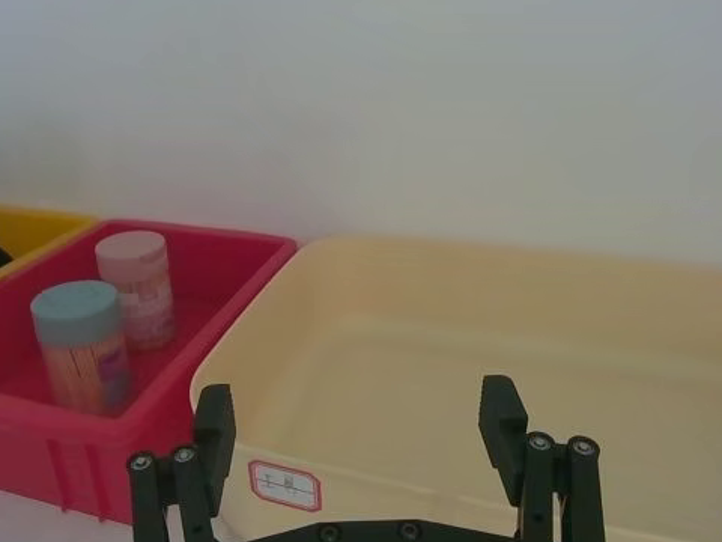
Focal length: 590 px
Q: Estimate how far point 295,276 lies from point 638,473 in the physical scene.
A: approx. 24.7 centimetres
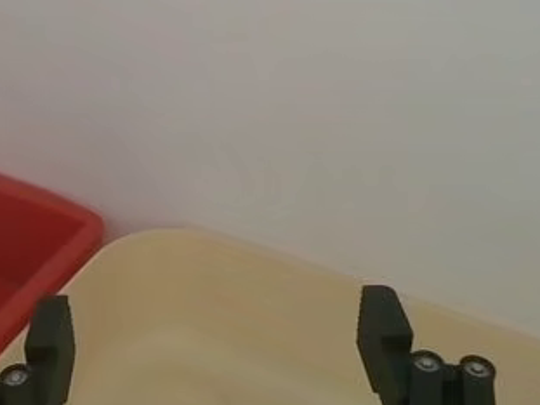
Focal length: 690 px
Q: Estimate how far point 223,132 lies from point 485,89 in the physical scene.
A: approx. 12.7 centimetres
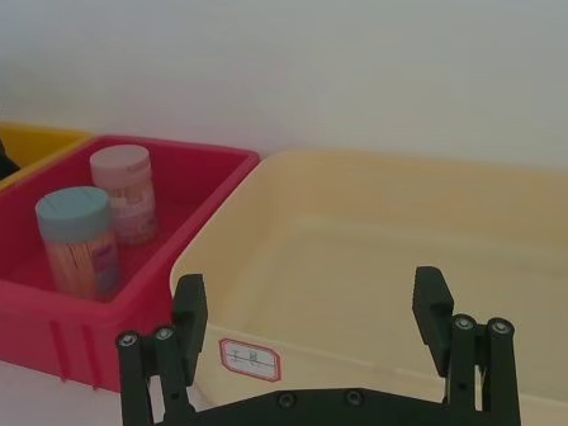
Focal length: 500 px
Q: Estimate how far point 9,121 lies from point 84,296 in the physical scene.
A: approx. 29.3 centimetres
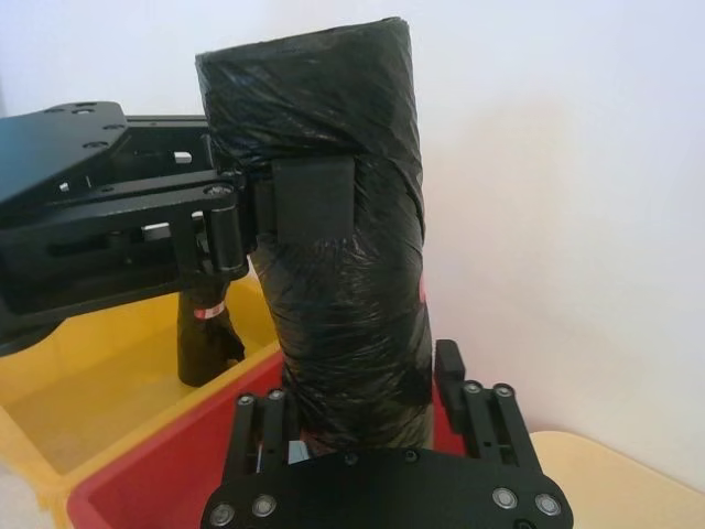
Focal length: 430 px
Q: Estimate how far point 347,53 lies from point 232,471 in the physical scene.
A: approx. 11.3 centimetres
